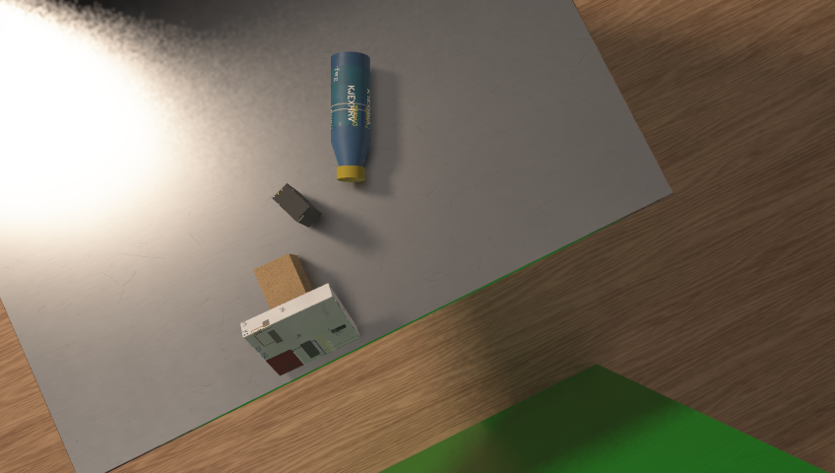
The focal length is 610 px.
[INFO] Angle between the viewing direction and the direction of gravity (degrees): 4
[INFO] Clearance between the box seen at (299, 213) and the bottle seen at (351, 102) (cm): 3.8
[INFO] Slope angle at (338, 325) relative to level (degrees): 51
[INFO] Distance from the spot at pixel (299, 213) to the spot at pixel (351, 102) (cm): 13.2
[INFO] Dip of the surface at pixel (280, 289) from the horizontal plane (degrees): 0
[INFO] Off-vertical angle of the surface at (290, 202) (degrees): 90
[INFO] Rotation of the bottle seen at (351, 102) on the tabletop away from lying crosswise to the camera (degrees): 89
